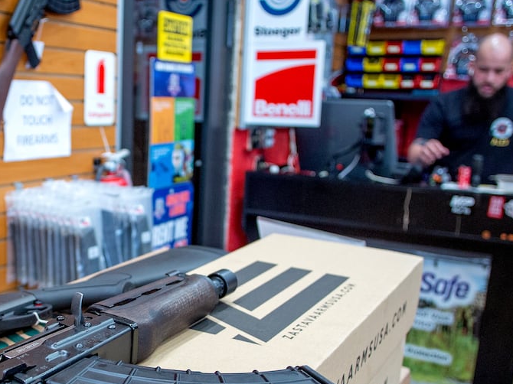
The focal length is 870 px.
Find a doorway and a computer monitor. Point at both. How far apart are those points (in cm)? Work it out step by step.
Doorway: at (208, 1), depth ≈ 370.8 cm
Computer monitor: at (351, 139), depth ≈ 369.9 cm
Gap across the image ≈ 84.4 cm
Depth gap = 370.8 - 369.9 = 0.9 cm
Total distance = sqrt(gap across the image^2 + depth gap^2) = sqrt(84.4^2 + 0.9^2) = 84.4 cm
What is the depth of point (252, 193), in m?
3.815
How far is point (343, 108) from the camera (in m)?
3.718
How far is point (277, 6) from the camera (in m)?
3.662
